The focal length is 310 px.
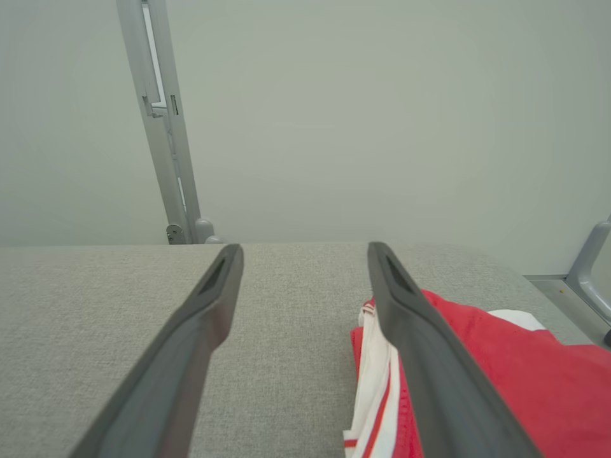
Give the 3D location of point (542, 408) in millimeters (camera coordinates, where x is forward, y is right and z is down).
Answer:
(171, 129, 98)

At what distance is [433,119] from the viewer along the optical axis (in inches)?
19.56

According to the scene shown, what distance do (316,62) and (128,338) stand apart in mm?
423

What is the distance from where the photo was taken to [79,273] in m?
0.311

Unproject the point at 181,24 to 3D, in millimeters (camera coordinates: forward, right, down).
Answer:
(423, -175, -287)

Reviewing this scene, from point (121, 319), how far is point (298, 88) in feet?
1.271

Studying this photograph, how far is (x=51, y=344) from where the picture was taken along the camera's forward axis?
0.237m

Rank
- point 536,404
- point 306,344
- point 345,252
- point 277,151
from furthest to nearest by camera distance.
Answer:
point 277,151 → point 345,252 → point 306,344 → point 536,404

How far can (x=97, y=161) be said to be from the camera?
50.2 cm

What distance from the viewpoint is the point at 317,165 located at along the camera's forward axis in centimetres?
52.9

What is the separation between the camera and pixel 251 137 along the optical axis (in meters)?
0.504

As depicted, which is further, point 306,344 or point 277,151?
point 277,151

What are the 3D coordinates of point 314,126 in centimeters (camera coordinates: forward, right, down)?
(49.8, 1.4, -16.3)

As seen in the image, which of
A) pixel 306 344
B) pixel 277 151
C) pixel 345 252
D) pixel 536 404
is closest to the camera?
pixel 536 404

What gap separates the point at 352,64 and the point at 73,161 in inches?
18.76

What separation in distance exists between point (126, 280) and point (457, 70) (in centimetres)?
51.8

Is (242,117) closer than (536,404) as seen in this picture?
No

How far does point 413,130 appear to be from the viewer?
50.4 centimetres

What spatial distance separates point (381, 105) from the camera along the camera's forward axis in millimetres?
485

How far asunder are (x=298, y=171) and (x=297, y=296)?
28.3 cm

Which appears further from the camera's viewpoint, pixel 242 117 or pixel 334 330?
pixel 242 117

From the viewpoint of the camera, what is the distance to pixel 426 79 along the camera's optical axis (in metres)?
0.467

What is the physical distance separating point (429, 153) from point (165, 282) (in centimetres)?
44.5
